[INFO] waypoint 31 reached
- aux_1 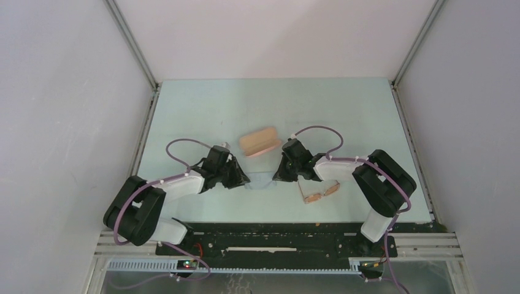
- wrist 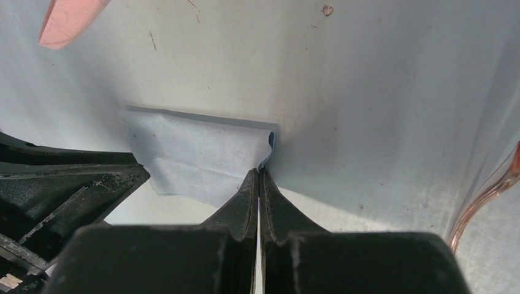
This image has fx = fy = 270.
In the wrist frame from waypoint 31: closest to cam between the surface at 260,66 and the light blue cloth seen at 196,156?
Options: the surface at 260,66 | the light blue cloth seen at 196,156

the surface at 260,66

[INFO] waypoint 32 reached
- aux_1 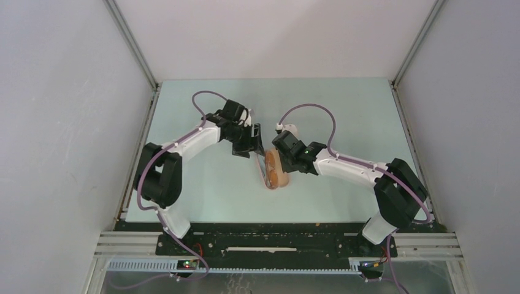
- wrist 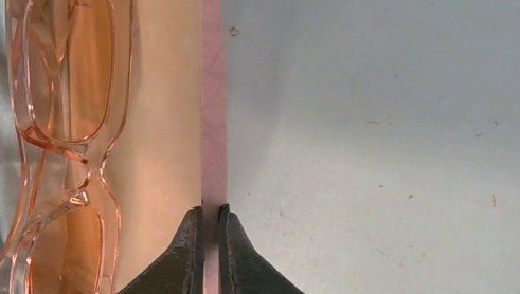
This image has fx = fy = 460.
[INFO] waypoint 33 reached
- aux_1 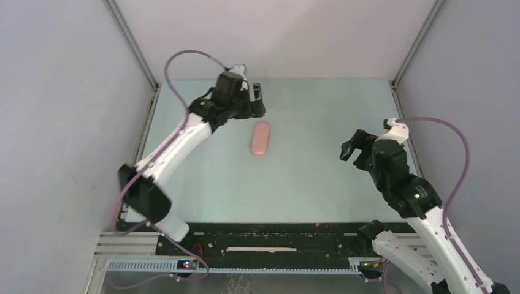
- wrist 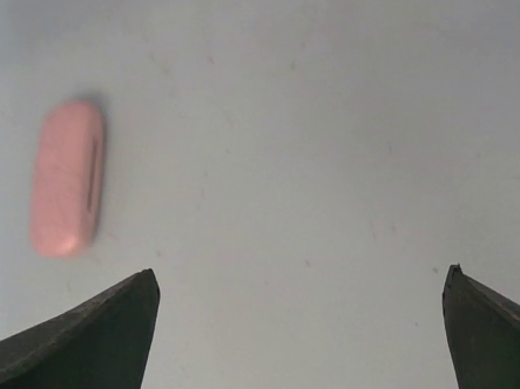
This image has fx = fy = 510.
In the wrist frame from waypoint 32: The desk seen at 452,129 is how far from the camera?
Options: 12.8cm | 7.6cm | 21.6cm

21.6cm

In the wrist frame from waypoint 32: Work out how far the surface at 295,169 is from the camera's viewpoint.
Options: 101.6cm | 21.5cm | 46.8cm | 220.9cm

21.5cm

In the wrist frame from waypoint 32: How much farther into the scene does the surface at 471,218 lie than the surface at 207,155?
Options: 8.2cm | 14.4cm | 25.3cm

8.2cm

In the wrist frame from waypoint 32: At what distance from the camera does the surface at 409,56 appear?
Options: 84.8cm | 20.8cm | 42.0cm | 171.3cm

20.8cm

